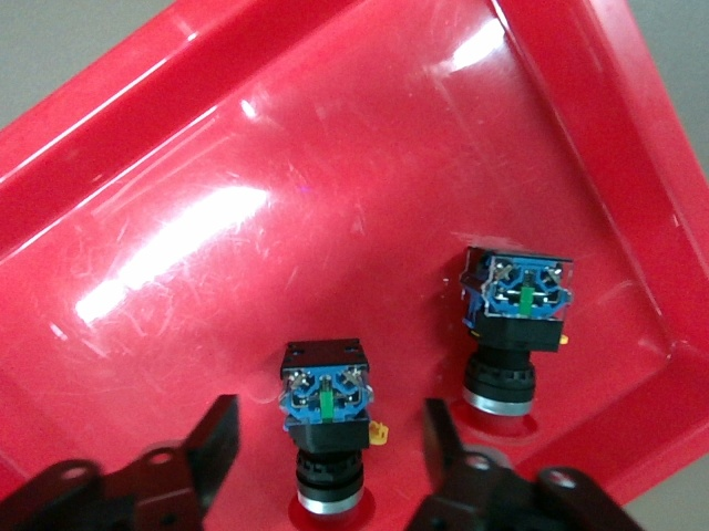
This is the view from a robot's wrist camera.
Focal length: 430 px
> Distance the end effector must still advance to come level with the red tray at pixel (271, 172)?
around 2.0 centimeters
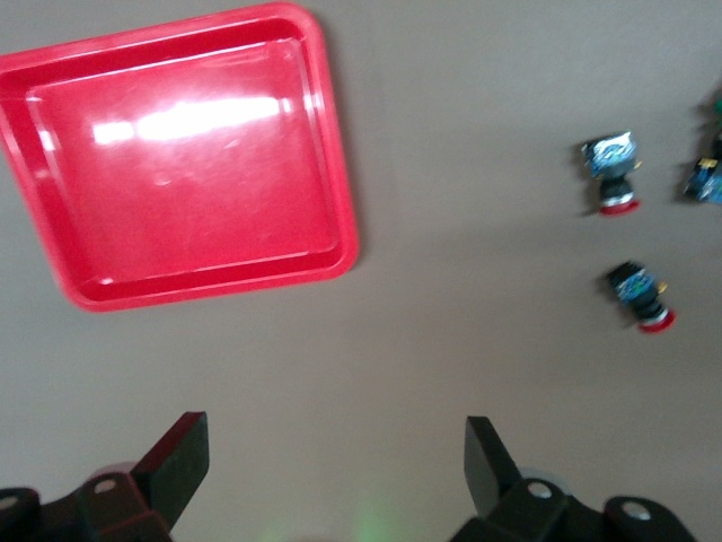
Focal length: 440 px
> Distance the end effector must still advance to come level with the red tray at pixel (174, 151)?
around 30.5 centimeters
